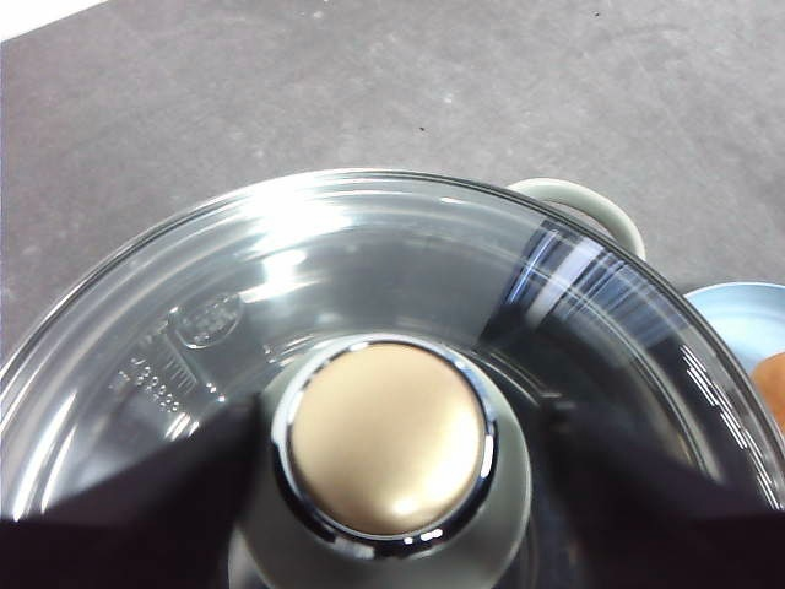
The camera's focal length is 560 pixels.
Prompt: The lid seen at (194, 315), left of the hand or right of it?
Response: left

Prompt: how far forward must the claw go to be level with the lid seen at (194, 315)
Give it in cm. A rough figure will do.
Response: 8cm

